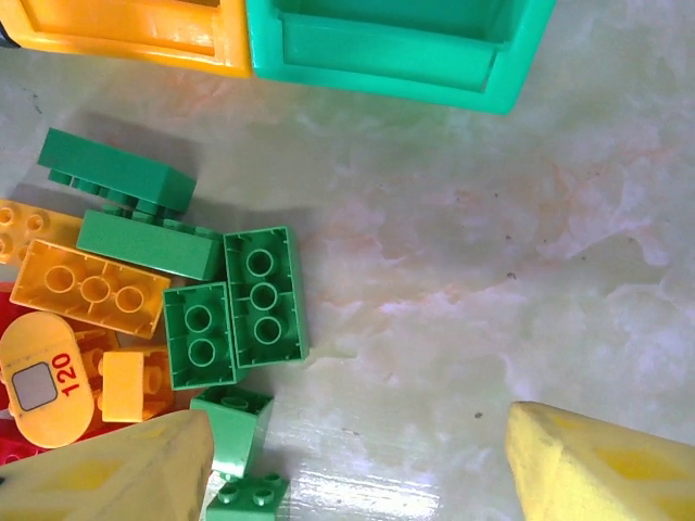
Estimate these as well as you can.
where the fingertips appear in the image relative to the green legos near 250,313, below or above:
Below.
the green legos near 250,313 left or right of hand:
Left.
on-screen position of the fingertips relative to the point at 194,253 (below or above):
Below.
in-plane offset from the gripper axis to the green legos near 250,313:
Left 50 millimeters / down 36 millimeters.
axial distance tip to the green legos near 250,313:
105 millimeters.
